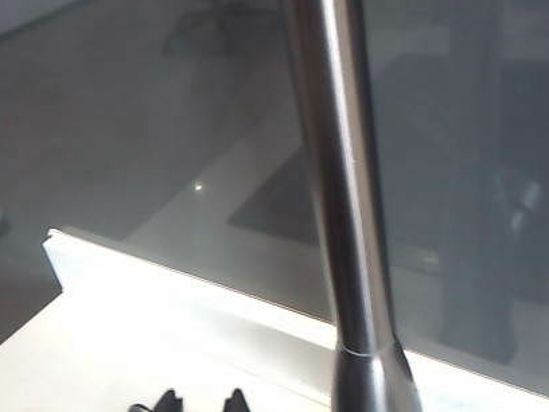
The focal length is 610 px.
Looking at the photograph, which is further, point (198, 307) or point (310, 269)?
point (198, 307)

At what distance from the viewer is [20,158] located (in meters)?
0.482

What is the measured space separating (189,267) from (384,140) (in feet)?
0.680

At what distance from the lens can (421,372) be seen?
0.341m

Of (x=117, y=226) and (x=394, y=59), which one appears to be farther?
(x=117, y=226)

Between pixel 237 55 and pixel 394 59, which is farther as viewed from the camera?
pixel 237 55

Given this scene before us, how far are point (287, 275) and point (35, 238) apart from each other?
27.9 cm

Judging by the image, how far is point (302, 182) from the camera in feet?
1.062

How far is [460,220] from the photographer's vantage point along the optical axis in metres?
0.280

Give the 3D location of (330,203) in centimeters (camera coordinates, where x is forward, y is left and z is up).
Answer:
(20.5, -1.9, 0.1)

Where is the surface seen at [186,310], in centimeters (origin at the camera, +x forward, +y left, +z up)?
(44.2, 6.3, -7.5)

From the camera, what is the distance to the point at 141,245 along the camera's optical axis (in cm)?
45.7

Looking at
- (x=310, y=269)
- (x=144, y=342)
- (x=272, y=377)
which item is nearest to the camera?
(x=310, y=269)

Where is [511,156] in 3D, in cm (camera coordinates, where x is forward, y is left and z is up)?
(24.8, -9.5, 2.0)

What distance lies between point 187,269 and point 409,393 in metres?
0.221

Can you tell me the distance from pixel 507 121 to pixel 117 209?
0.293 m

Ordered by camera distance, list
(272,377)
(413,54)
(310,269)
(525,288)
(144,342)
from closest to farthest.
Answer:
1. (413,54)
2. (525,288)
3. (310,269)
4. (272,377)
5. (144,342)

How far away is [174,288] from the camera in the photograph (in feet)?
1.438

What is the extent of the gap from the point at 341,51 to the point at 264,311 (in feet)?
0.839

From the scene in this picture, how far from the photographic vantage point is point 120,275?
47.2 cm

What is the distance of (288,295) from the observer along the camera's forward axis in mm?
389

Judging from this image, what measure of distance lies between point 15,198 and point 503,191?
0.416 metres

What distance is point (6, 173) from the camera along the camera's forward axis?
51.0 cm
